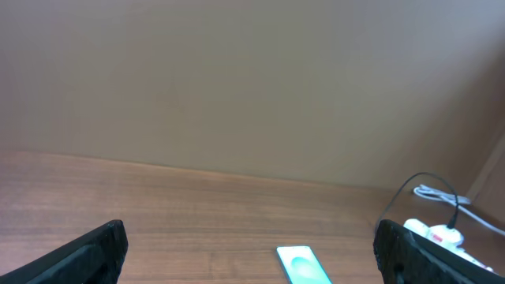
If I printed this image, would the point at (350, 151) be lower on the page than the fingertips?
No
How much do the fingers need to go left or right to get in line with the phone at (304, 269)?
Right by 8.5 cm
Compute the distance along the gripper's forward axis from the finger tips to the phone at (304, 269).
Approximately 21.4 cm
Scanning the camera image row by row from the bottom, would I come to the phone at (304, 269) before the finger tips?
Yes
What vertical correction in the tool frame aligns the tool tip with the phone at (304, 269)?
Down by 30.0 cm
